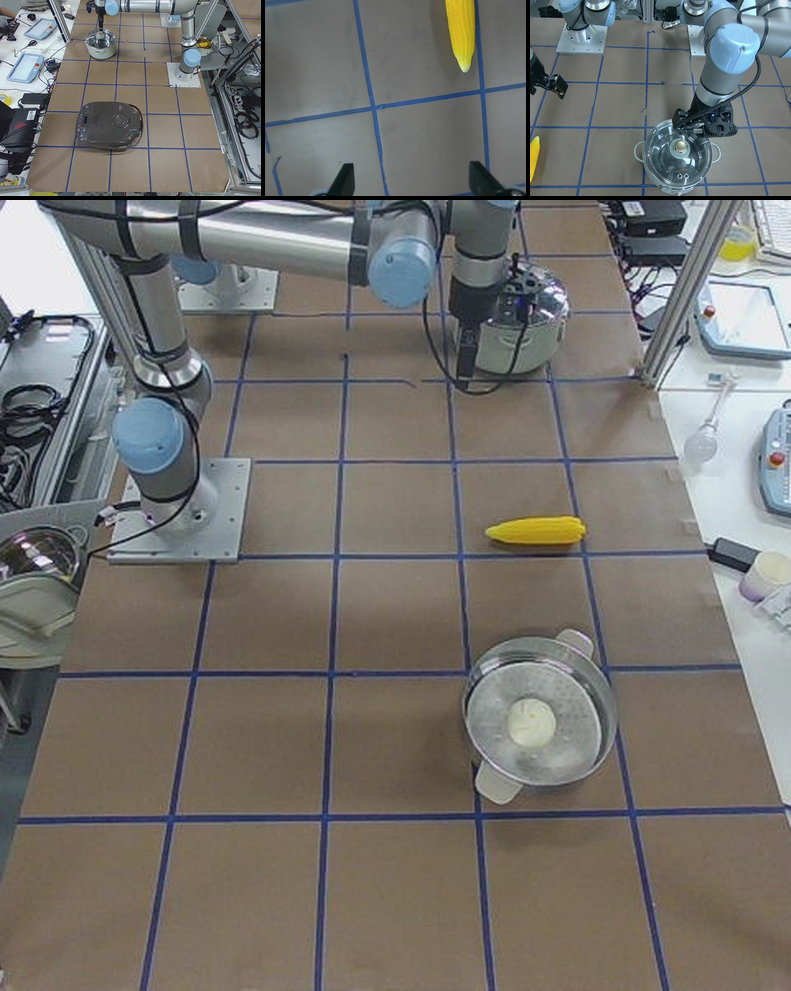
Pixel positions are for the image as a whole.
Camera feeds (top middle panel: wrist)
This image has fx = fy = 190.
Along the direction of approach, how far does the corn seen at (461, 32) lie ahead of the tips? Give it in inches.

About 8.2 in, forward only.

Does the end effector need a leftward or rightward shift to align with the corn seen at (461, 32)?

Pretty sure it's right.

